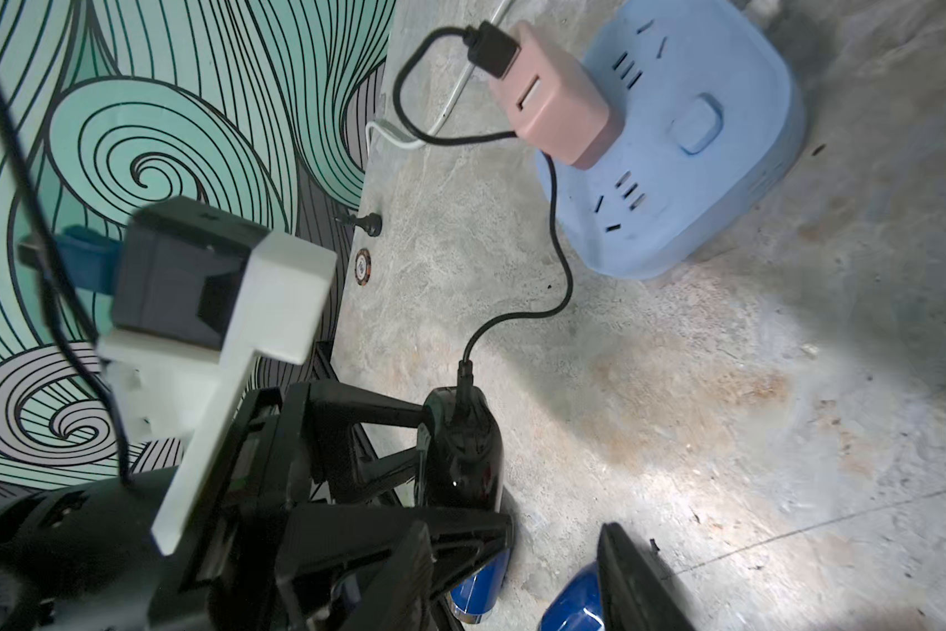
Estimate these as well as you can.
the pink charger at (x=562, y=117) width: 5.1cm
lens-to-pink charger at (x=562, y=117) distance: 14.2cm
